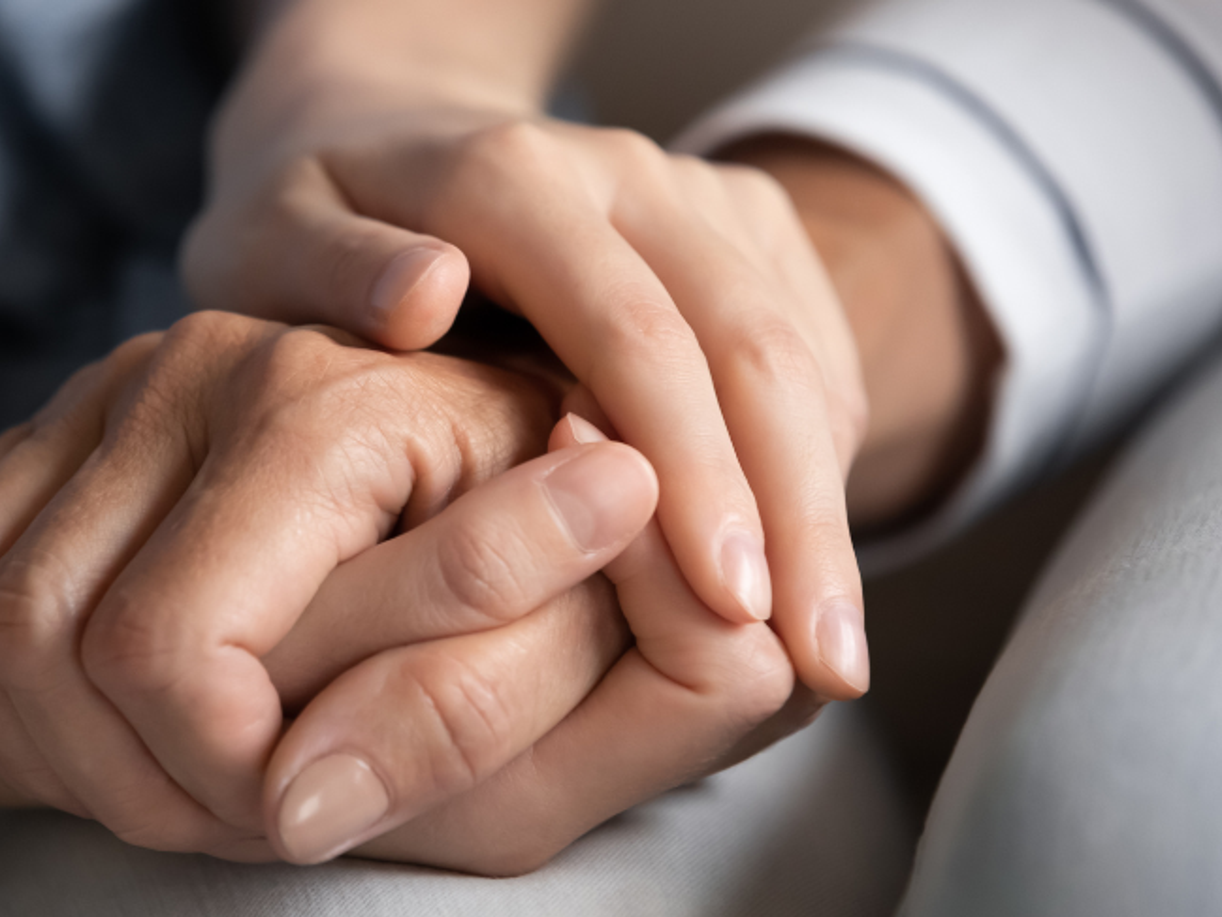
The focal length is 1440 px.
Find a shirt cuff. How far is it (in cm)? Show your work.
Position in the image: (981, 238)
Endpoints: (835, 49), (1055, 447)
Apparent span = √((1055 − 835)² + (447 − 49)²) = 455 px
Physical span ≈ 8.0 cm
Distance from the camera = focal length × physical span / apparent span = 1440 × 8.0 / 455 = 25.3 cm
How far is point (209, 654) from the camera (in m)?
0.154
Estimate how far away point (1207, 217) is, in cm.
26.6
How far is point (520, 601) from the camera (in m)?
0.166
